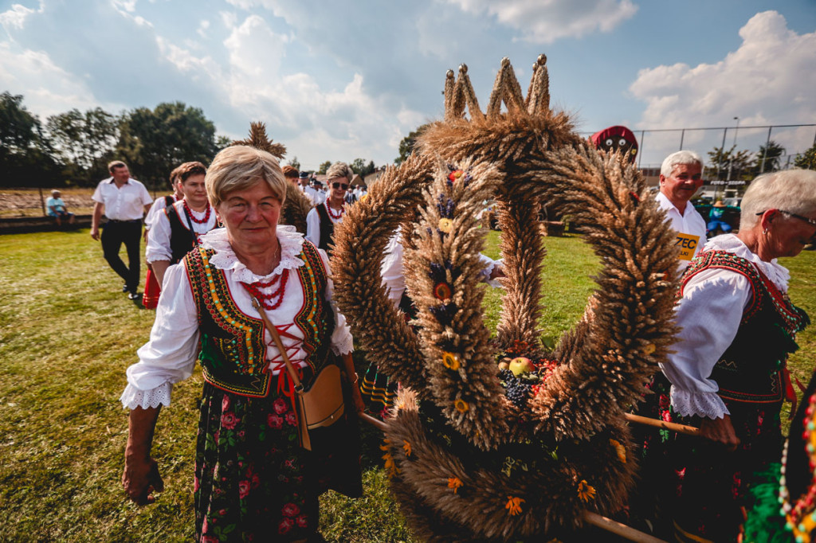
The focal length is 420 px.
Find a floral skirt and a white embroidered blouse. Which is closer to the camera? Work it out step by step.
Floral skirt: pixel (702, 470), depth: about 145.5 cm
White embroidered blouse: pixel (183, 319), depth: about 119.4 cm
Depths: 119.4 < 145.5
Closer: white embroidered blouse
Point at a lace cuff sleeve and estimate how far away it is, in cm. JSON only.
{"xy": [698, 404], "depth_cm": 129.3}
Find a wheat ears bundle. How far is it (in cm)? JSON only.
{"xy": [453, 352], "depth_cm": 102.7}
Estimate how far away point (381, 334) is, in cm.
117.7
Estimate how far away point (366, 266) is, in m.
1.18
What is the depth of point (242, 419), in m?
1.24
